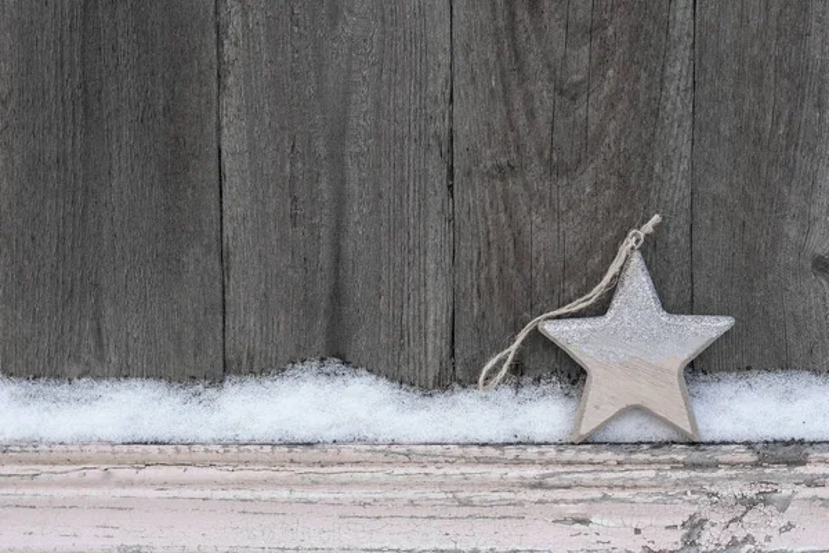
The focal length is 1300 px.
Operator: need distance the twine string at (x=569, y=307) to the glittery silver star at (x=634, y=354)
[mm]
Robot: Roughly 35 mm in a straight line.
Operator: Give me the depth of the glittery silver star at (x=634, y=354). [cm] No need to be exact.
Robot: Its depth is about 55 cm.
